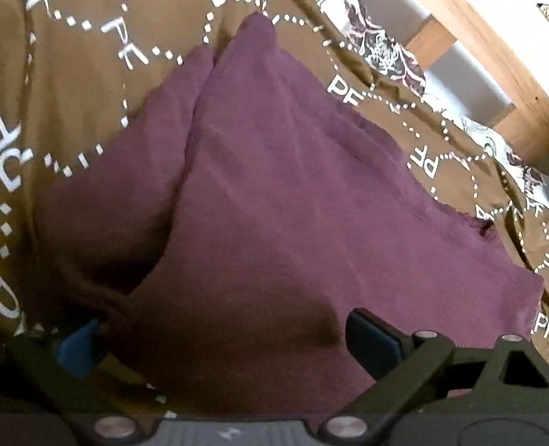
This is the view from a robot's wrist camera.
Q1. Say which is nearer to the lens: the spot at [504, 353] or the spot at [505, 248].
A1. The spot at [504, 353].

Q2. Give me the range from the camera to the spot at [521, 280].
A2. 347mm.

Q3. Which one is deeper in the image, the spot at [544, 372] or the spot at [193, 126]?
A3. The spot at [193, 126].

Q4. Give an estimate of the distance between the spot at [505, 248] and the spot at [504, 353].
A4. 331mm.

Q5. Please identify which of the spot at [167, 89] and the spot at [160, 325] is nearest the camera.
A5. The spot at [160, 325].

